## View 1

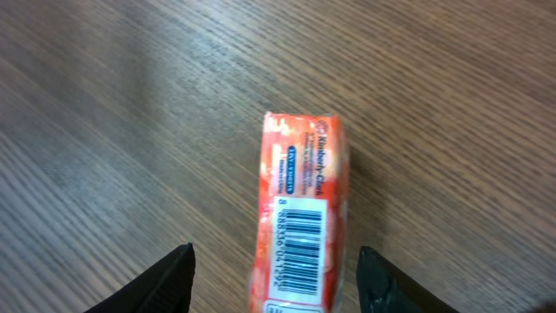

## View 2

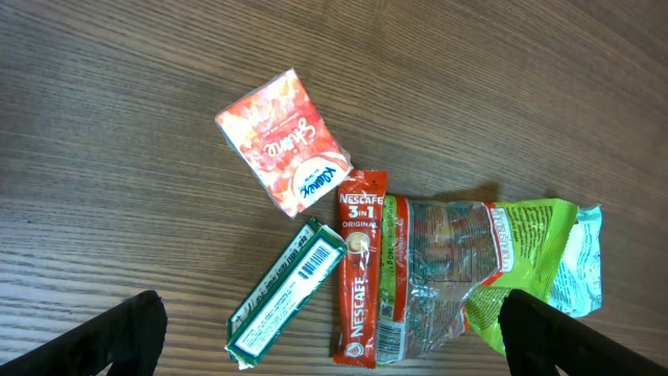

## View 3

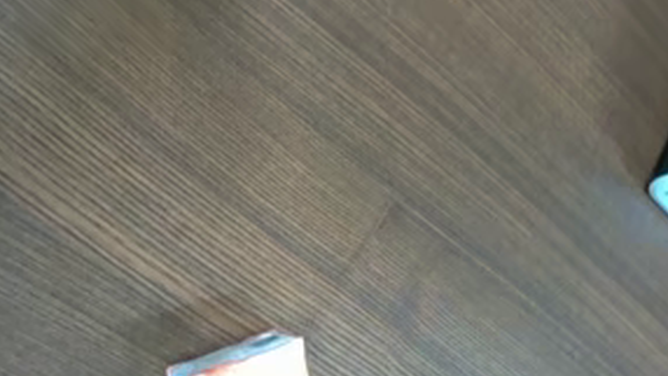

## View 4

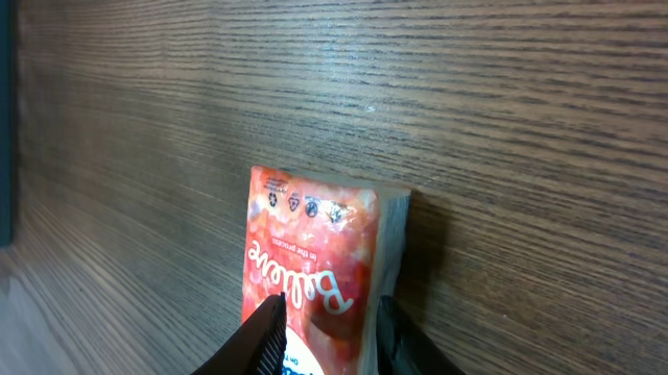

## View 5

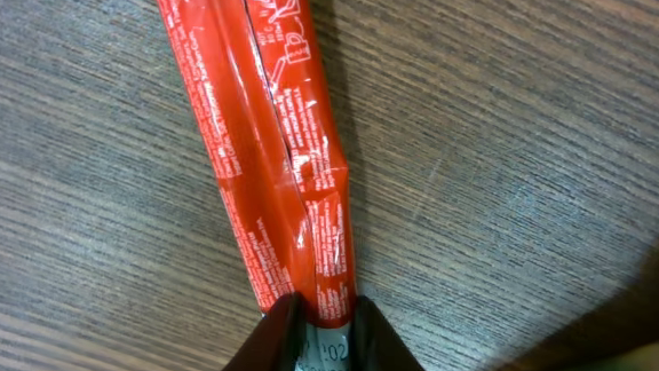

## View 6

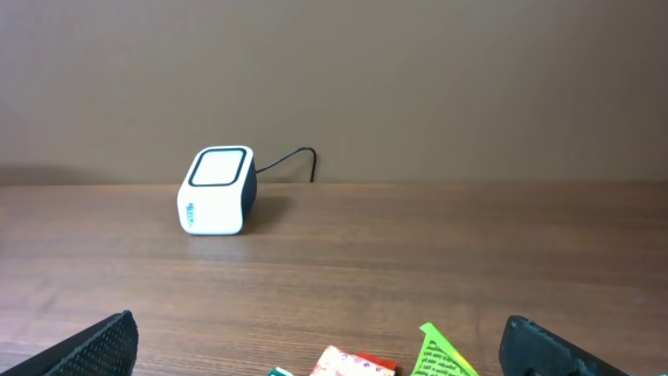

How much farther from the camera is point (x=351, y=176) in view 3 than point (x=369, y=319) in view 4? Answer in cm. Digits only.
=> 26.1
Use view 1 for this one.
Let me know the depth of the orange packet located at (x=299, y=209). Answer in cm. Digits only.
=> 8.4
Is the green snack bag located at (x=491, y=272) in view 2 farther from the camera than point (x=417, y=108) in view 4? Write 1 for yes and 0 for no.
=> 1
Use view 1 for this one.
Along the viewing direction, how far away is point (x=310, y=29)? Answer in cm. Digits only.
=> 14.2
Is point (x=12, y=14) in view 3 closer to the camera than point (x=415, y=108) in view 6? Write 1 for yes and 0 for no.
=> 1
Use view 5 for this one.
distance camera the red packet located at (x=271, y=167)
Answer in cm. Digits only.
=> 8.3
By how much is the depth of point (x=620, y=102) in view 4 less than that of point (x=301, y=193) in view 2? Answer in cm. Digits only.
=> 12.0
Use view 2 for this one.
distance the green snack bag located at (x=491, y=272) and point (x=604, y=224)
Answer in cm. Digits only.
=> 19.3
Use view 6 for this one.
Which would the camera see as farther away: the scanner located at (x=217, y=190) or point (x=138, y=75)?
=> point (x=138, y=75)
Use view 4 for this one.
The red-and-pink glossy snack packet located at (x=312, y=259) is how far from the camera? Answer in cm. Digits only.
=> 9.5
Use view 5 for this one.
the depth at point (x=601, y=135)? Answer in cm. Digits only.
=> 8.7
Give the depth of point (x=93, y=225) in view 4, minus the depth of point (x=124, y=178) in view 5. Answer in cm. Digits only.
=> 15.9
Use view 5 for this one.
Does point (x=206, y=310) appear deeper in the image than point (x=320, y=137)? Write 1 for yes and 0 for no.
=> 1
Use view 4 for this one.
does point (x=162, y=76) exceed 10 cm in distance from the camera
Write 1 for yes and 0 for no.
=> 1
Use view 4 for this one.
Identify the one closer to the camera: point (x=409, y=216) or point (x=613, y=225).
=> point (x=613, y=225)
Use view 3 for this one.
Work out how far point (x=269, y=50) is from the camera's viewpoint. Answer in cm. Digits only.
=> 33.5
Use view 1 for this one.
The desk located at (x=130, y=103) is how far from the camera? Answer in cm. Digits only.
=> 16.2
